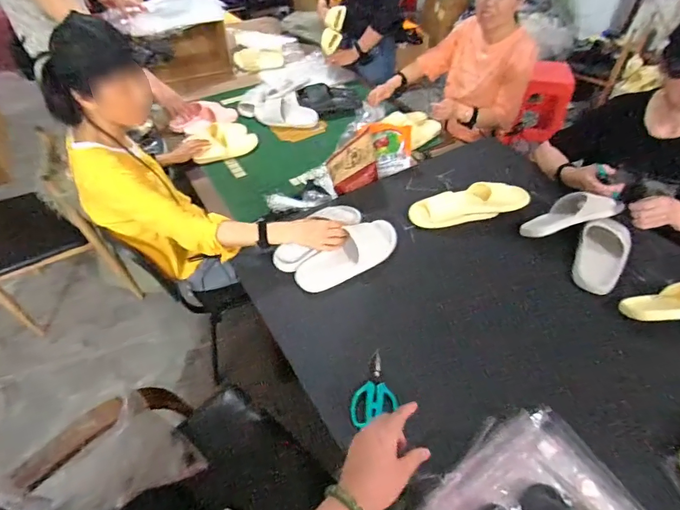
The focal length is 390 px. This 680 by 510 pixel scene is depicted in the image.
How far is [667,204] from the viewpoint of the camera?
0.908m

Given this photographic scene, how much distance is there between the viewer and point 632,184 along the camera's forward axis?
3.729ft

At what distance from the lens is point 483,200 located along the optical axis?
3.421 ft

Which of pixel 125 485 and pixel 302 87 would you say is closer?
pixel 125 485

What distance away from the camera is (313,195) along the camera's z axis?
1143 millimetres

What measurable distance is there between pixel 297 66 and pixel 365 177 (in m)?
1.010

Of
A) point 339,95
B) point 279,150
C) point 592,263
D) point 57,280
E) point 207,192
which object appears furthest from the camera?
point 57,280

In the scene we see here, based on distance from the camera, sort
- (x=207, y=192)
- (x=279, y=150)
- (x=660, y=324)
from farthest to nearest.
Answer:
1. (x=279, y=150)
2. (x=207, y=192)
3. (x=660, y=324)

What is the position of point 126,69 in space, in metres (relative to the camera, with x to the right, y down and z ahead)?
(-0.519, -0.454, 0.973)

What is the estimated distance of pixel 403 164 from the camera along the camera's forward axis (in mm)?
1276

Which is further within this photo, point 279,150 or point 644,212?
point 279,150

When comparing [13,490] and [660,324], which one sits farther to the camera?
[660,324]

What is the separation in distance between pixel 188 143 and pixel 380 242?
3.019ft

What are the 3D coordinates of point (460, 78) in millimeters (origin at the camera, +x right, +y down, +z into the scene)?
(487, -711, 1572)

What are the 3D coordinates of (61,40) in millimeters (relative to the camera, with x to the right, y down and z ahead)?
(-607, -468, 873)

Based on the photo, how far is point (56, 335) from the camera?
176.6cm

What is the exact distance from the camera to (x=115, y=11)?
1721 millimetres

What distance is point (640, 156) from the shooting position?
3.640 ft

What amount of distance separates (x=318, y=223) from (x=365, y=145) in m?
0.321

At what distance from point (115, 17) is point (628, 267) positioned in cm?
211.3

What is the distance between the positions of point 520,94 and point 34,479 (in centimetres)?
177.5

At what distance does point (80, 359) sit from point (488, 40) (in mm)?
2033

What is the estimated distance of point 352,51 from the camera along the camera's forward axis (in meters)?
1.828
